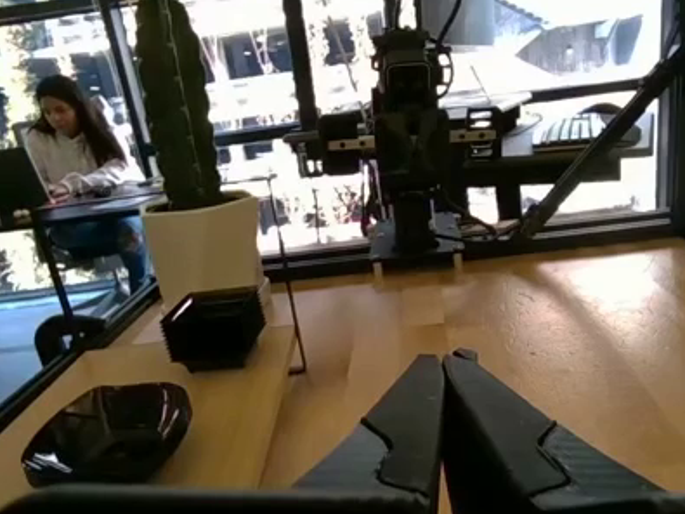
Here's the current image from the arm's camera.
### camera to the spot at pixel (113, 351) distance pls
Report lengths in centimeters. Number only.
52

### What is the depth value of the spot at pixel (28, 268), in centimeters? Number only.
343

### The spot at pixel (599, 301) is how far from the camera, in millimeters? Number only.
569

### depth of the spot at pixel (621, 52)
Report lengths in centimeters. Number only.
310

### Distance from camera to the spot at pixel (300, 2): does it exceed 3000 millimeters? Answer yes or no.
No.

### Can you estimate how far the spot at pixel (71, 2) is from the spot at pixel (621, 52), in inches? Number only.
121

